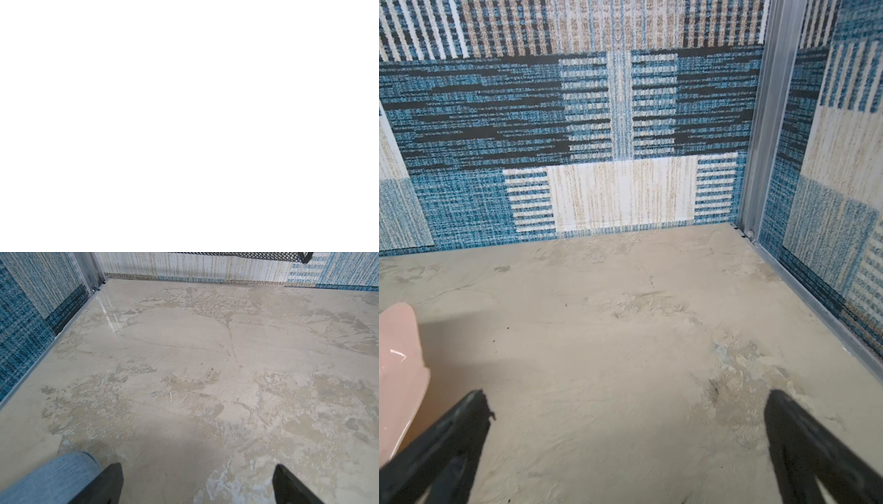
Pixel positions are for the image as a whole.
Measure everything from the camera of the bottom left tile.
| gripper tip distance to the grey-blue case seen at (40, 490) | 0.110 m. |
